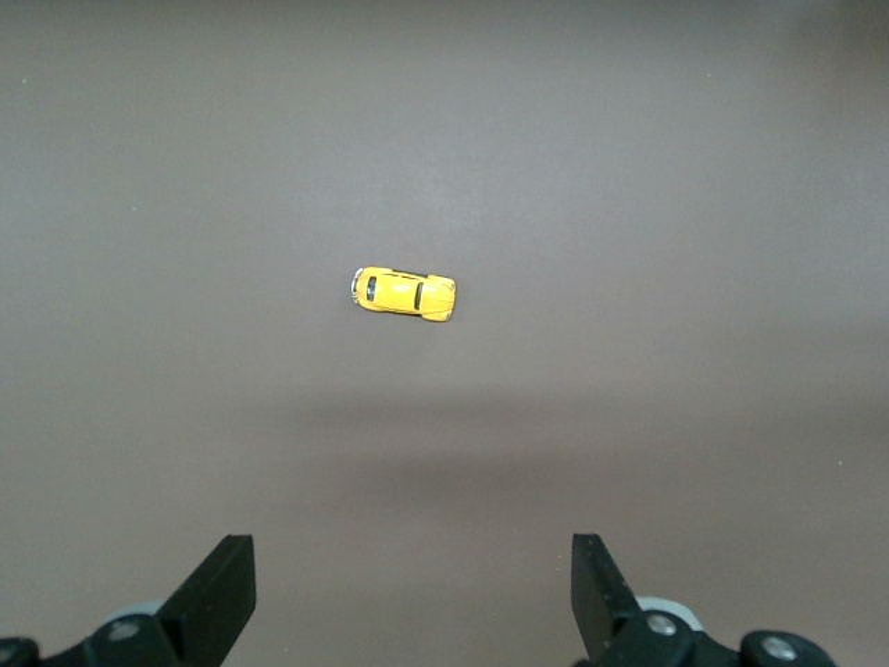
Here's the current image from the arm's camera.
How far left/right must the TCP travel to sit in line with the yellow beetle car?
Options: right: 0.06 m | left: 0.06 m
left: 0.06 m

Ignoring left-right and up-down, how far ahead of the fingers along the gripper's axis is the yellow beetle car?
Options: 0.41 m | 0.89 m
0.41 m

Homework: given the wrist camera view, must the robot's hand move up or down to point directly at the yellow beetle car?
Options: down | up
up

